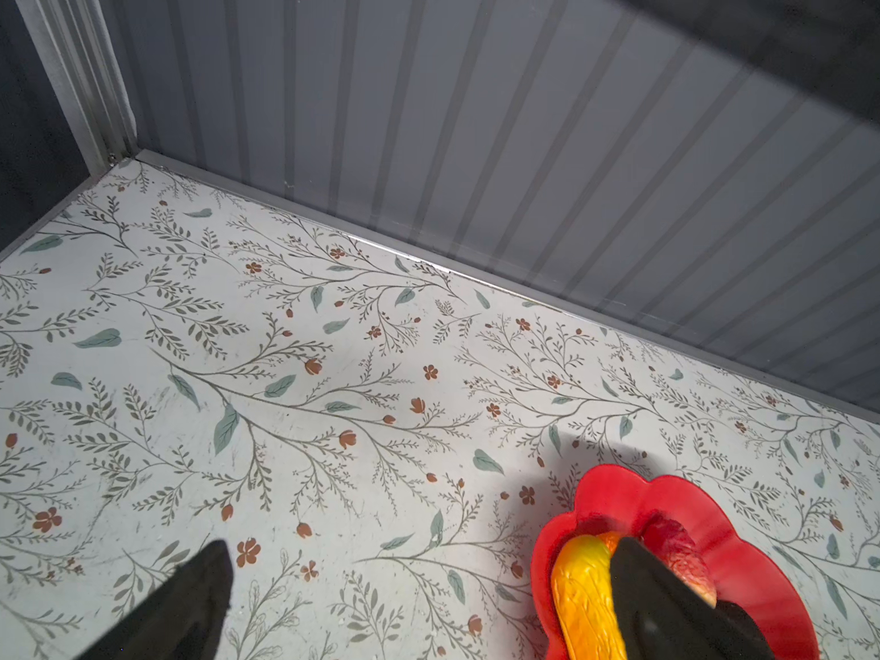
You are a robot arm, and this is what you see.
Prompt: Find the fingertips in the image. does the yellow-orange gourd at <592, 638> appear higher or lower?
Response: lower

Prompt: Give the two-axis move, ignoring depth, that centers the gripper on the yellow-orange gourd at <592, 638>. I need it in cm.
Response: right 12.0 cm, down 20.2 cm

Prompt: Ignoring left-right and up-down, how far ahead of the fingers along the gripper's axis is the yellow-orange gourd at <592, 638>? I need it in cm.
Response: 8.7 cm

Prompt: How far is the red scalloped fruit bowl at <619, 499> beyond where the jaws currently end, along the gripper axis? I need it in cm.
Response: 18.1 cm

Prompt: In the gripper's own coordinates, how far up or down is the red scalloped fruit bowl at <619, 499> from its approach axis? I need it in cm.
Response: down 18.1 cm

